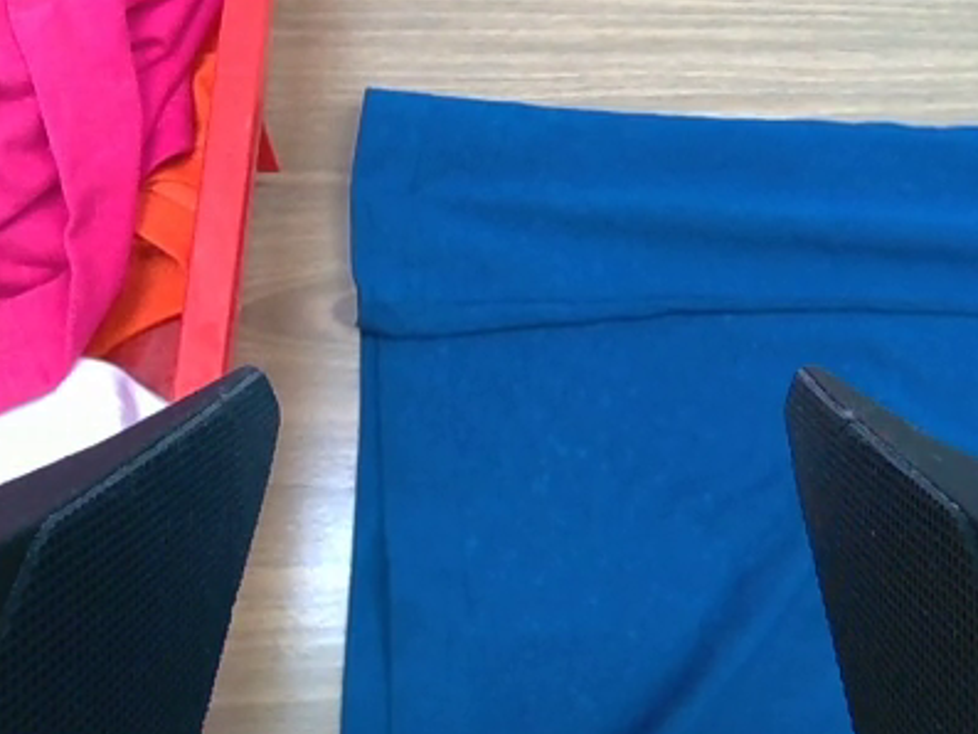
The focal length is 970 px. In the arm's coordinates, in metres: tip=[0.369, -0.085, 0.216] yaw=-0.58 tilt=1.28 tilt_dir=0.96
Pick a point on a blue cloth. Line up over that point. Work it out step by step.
Blue cloth: at (590, 658)
Going straight down, the gripper lands at: (486, 548)
Offset right in the picture ~ 0.036 m
Offset up in the picture ~ -0.034 m
Picture right, in the arm's axes = (cos(yaw), sin(yaw)) = (cos(-0.58), sin(-0.58)) = (0.836, -0.548)
Picture up, in the arm's axes = (-sin(yaw), cos(yaw)) = (0.548, 0.836)
Move = offset right * picture right + offset up * picture up = 0.036 * (0.836, -0.548) + (-0.034) * (0.548, 0.836) = (0.011, -0.048) m
New position = tip + move = (0.369, -0.085) + (0.011, -0.048) = (0.380, -0.133) m
Distance to move = sqrt(0.011**2 + (-0.048)**2) = 0.049 m
Lined up to begin with (within 0.02 m)? 0.049 >= 0.02, so no
